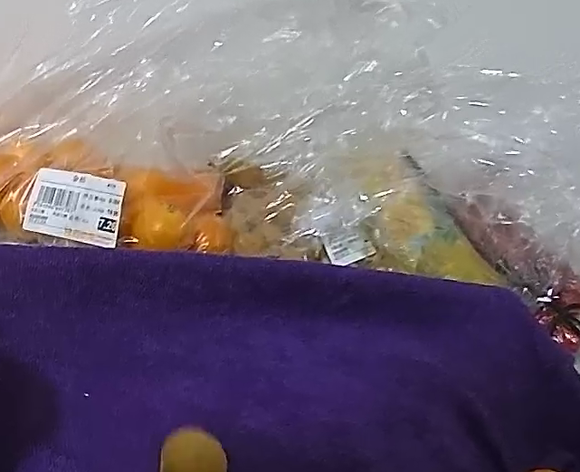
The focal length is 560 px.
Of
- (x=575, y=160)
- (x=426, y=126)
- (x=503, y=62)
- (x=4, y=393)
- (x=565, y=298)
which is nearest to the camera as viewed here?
(x=4, y=393)

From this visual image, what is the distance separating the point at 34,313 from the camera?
0.725 ft

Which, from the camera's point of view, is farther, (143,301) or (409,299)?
(409,299)

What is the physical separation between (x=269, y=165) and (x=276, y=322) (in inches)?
4.37

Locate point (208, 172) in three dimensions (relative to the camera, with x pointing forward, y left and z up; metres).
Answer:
(0.334, 0.048, 0.039)

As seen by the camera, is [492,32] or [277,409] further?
[492,32]

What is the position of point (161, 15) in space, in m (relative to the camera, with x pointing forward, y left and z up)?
(0.291, 0.067, 0.127)

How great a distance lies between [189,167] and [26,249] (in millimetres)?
122

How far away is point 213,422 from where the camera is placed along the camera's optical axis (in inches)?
8.63

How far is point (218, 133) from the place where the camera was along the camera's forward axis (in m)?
0.329

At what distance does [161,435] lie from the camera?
8.09 inches

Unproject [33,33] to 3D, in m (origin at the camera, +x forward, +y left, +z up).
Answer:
(0.301, 0.149, 0.133)

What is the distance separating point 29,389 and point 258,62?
0.759 feet

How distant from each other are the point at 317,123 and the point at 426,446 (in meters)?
0.203

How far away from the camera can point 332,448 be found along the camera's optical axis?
0.229 meters

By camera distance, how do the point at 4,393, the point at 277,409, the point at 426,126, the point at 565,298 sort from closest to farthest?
the point at 4,393 → the point at 277,409 → the point at 426,126 → the point at 565,298

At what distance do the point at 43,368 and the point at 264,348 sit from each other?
0.353ft

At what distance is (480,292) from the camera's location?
0.334 m

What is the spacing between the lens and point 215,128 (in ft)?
1.076

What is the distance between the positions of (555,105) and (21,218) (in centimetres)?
31.2

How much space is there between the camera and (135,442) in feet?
0.652

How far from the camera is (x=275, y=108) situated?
1.120ft

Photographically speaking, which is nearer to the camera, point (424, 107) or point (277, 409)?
point (277, 409)
